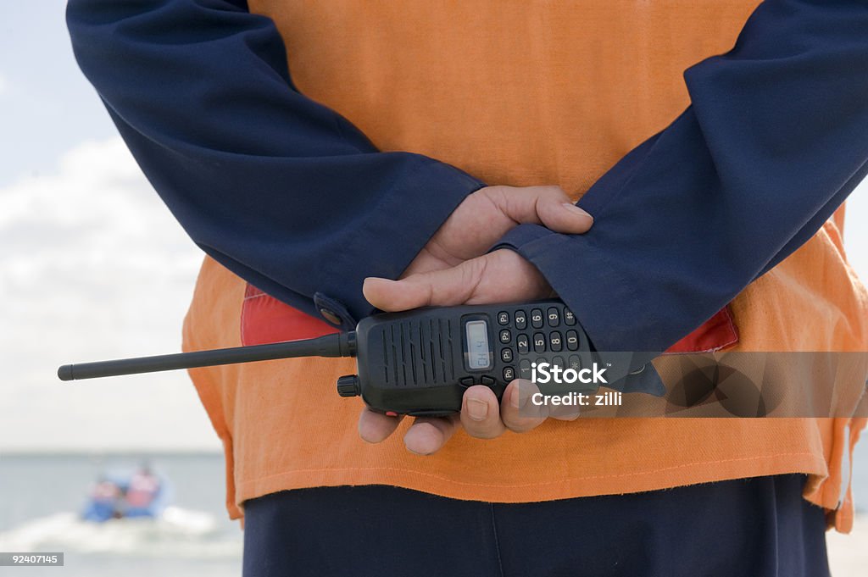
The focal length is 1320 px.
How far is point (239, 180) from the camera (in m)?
0.697
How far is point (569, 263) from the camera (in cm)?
64.1
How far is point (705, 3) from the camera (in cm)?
71.8
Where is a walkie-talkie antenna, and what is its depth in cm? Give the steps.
Pixel: (216, 358)
Edge pixels: (58, 374), (354, 343)
Apparent span = √((354 - 58)² + (374 - 343)²) = 298 px
True span ≈ 14.8 cm
Distance = focal length × true span / apparent span = 1320 × 14.8 / 298 = 65.6 cm
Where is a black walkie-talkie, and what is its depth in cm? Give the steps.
Pixel: (408, 352)
Edge pixels: (58, 374), (587, 344)
Apparent span = √((587 - 58)² + (374 - 344)²) = 530 px
True span ≈ 25.4 cm
Distance = focal length × true span / apparent span = 1320 × 25.4 / 530 = 63.3 cm
